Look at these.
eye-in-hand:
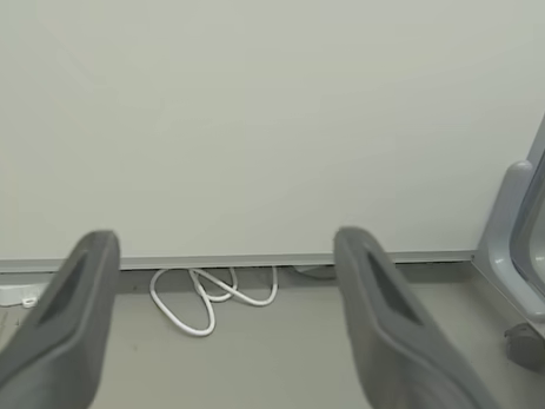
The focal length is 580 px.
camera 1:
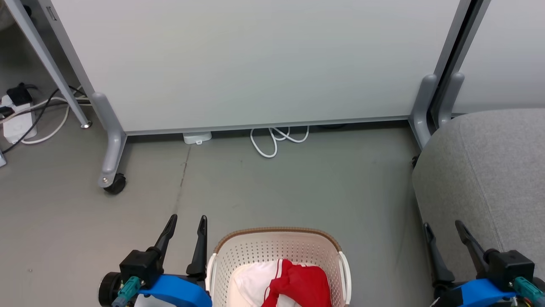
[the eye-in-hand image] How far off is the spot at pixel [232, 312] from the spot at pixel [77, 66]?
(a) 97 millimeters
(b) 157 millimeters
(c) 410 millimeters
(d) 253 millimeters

c

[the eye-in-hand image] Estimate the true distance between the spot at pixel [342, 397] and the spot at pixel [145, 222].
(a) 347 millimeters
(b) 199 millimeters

a

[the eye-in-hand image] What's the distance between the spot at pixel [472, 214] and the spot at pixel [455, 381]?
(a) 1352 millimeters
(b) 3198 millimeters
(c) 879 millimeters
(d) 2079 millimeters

c

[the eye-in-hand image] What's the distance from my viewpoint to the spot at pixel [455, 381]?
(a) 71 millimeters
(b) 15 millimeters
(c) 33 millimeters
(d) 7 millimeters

a

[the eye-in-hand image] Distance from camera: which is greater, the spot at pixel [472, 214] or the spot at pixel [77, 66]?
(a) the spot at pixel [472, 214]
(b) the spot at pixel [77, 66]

a

